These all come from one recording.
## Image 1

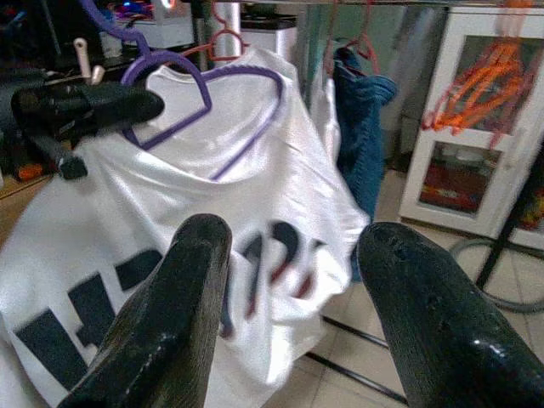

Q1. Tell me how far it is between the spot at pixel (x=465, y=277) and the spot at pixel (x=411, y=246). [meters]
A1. I'd say 0.013m.

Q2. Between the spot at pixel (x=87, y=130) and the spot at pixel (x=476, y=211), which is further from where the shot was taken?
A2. The spot at pixel (x=476, y=211) is the farther one.

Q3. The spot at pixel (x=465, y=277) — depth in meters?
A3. That's 0.069m.

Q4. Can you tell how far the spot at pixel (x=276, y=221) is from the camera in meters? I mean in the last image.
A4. About 0.449m from the camera.

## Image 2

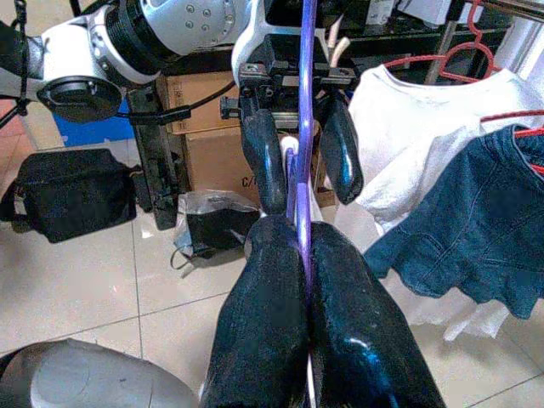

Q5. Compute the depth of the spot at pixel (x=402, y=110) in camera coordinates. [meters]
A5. I'd estimate 0.685m.

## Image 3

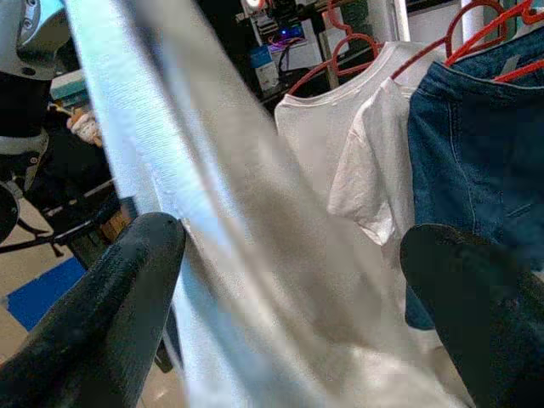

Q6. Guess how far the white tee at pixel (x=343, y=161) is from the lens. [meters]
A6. Approximately 0.558m.

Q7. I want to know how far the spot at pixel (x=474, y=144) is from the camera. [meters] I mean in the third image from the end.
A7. Roughly 1.147m from the viewpoint.

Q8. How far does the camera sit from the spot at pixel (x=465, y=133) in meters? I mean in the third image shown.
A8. Maybe 0.435m.

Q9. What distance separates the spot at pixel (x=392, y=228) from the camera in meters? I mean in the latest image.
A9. It's roughly 0.561m from the lens.

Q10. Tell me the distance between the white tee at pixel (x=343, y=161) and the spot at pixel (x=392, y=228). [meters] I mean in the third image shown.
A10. Best guess: 0.134m.

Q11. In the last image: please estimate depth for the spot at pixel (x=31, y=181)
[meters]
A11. Around 0.271m.

